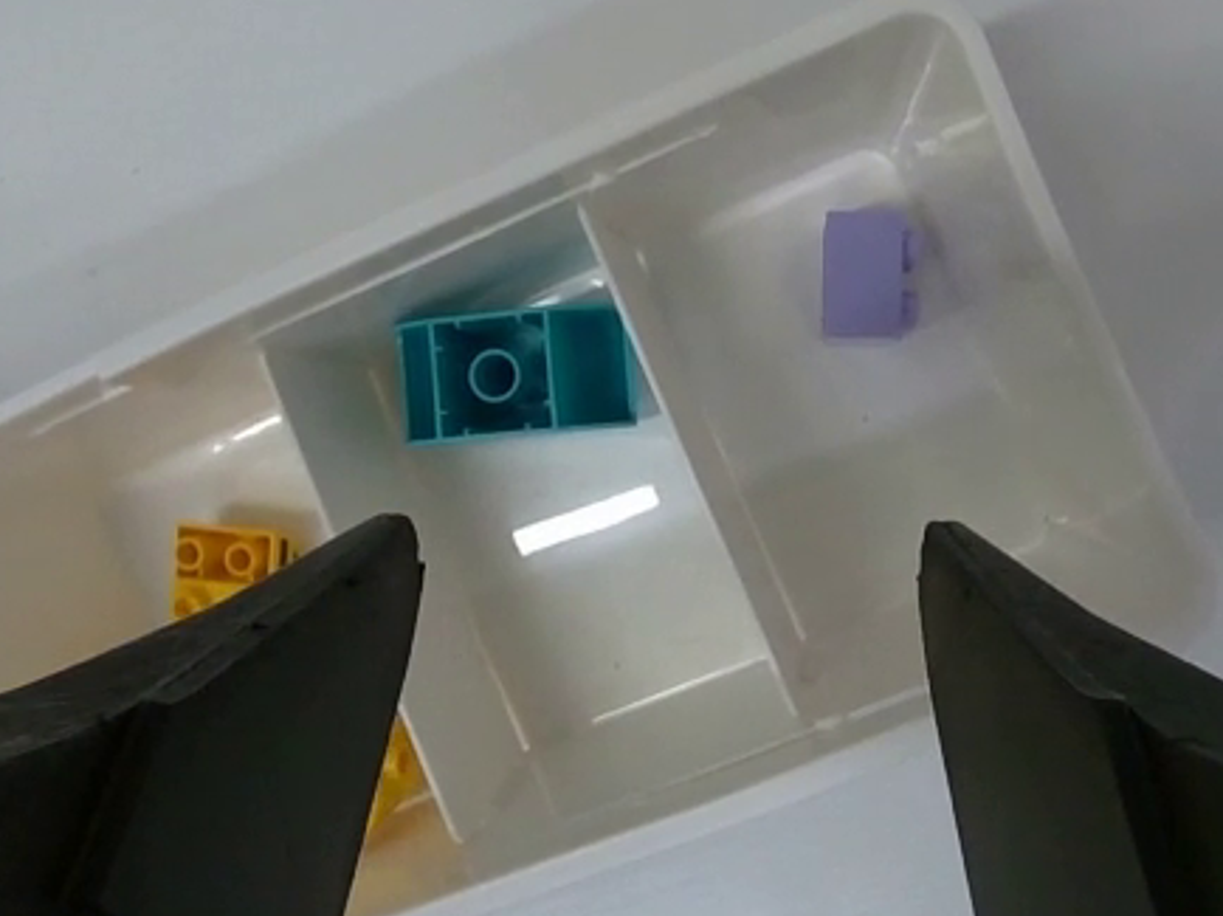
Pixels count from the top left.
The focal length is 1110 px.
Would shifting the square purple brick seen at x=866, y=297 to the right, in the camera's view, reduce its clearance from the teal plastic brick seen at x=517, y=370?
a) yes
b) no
b)
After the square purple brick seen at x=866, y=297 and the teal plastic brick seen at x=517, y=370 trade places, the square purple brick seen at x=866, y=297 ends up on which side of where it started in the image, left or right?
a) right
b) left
b)
